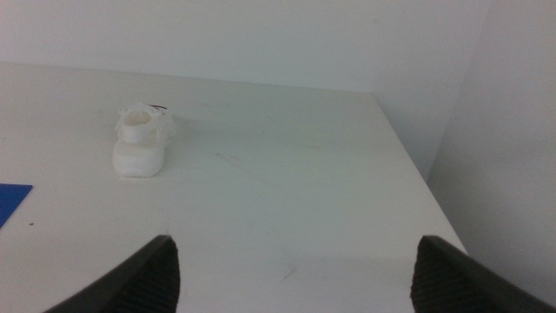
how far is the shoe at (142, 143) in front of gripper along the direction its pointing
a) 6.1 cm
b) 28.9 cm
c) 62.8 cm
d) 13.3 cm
b) 28.9 cm
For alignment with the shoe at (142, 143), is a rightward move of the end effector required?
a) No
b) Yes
a) No
